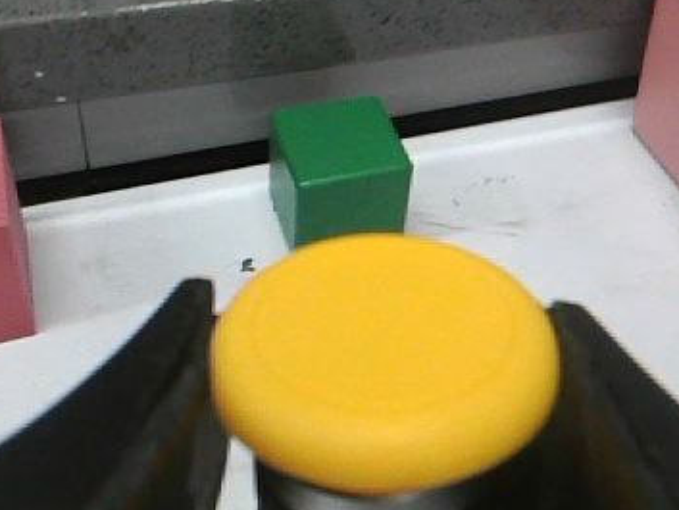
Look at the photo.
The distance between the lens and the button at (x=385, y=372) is 10.0 centimeters.
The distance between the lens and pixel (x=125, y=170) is 43.3 centimeters.
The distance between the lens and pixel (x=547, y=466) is 10.6 centimeters.
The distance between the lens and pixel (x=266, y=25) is 38.5 centimeters.
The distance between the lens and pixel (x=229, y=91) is 40.8 centimeters.
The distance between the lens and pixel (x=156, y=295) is 39.1 centimeters.
